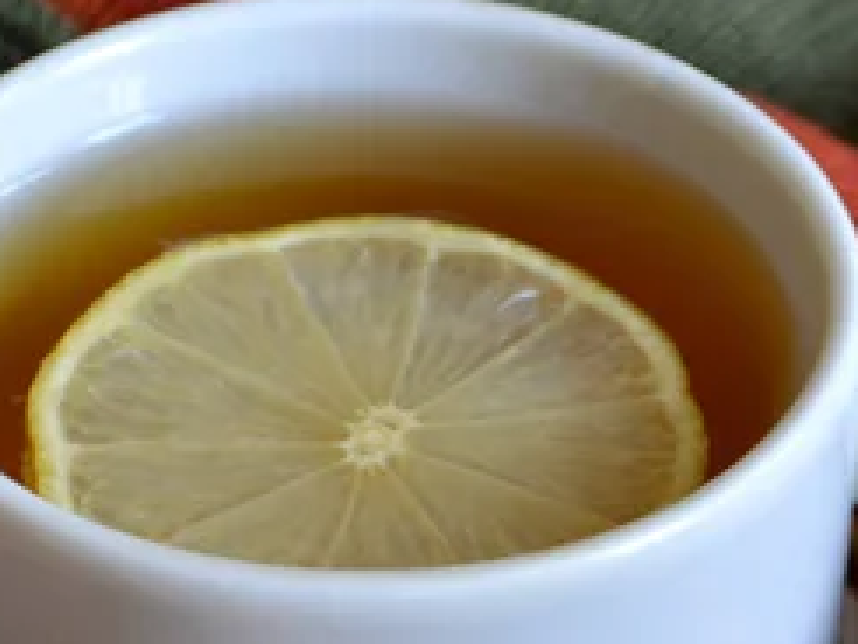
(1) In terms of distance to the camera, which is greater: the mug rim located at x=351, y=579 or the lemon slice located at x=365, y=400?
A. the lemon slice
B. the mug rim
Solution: A.
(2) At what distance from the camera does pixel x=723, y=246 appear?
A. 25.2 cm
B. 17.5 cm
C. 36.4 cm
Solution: C.
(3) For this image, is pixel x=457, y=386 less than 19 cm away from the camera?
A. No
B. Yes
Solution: A.
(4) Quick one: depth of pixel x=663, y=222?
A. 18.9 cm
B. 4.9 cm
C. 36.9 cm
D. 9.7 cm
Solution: C.
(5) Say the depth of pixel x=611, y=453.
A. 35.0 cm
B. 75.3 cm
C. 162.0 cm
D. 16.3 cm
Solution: A.
